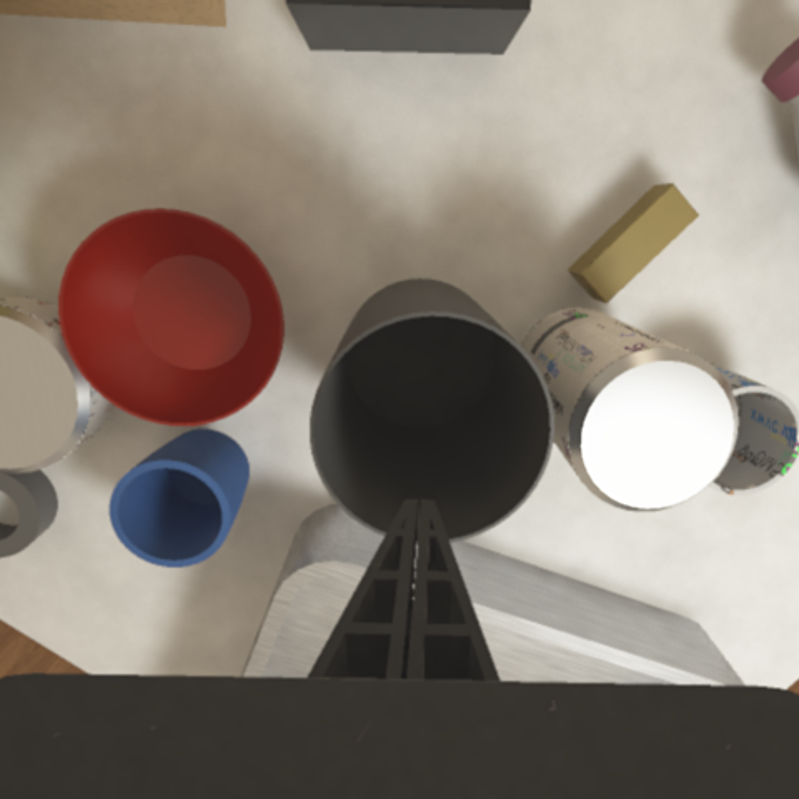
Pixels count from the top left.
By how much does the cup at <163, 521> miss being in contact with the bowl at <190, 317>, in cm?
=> 1.0
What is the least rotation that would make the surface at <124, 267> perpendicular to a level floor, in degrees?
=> 41
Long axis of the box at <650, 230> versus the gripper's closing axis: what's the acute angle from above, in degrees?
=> 45
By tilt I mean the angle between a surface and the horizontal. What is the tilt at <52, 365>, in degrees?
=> 0
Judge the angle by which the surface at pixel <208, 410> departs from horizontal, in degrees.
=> 62
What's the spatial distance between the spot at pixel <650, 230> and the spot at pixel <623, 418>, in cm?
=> 12.4
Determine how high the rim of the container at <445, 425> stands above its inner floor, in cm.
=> 13.0
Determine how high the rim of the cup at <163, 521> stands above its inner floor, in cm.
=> 5.5
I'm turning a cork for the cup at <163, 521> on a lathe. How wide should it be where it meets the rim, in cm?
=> 4.8
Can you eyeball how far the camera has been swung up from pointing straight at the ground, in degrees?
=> 16
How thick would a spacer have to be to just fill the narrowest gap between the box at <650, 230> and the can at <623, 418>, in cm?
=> 0.5
